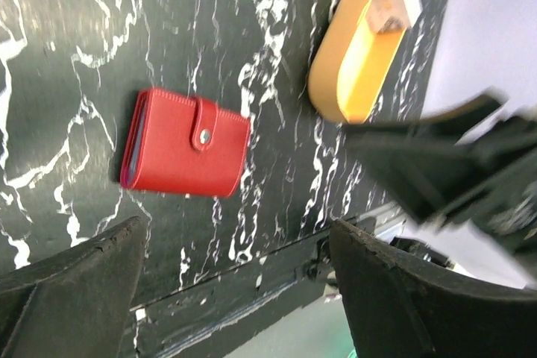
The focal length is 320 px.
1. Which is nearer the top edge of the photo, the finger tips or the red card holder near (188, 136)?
the red card holder near (188, 136)
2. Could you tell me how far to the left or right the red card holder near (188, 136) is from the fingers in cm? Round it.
4 centimeters to the left
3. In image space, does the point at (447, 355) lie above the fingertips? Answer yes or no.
no
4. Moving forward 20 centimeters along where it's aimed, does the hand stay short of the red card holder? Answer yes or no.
no
